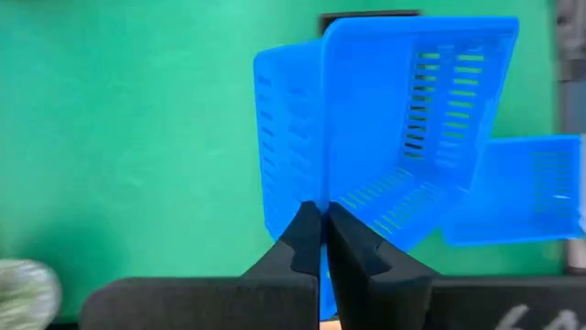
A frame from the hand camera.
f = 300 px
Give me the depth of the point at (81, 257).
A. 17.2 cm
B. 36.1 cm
B
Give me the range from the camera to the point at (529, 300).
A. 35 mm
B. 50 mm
A
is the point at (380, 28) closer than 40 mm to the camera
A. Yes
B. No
B
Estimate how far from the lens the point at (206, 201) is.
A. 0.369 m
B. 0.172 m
A
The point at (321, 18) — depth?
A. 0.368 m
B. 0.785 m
A
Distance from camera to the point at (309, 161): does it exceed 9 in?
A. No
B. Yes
A
